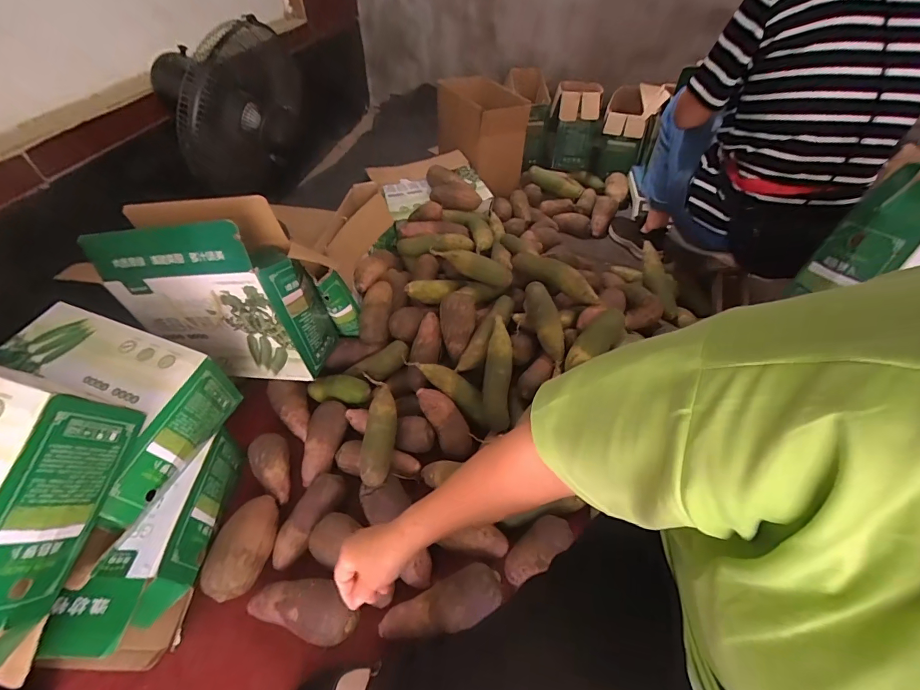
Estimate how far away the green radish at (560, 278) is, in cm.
96.7
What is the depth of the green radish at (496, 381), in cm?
87.0
